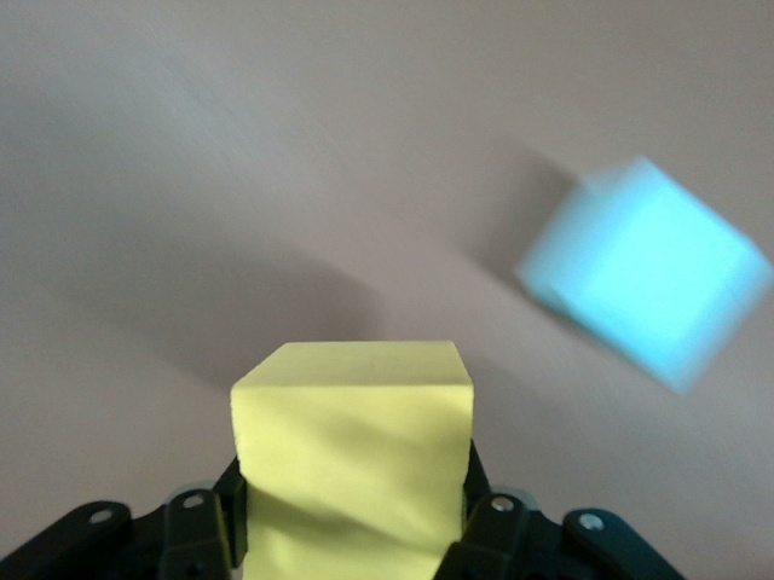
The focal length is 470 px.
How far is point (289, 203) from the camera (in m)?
0.239
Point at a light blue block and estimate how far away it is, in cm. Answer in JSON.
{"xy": [647, 272], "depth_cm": 18.5}
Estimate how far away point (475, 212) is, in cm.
24.0
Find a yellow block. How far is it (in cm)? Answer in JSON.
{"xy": [351, 459], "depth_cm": 11.9}
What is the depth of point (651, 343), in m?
0.190
